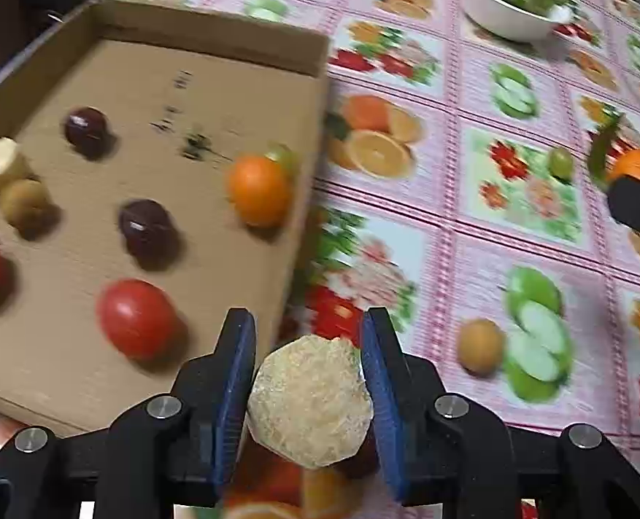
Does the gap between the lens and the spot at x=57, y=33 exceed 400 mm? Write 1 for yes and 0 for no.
0

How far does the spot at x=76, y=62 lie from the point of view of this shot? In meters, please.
0.294 m

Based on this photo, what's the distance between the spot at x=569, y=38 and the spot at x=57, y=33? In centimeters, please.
57.8 cm

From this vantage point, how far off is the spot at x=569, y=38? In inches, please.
18.5 in

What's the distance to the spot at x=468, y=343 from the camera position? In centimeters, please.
20.6 cm

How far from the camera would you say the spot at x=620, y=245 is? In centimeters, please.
28.1 cm

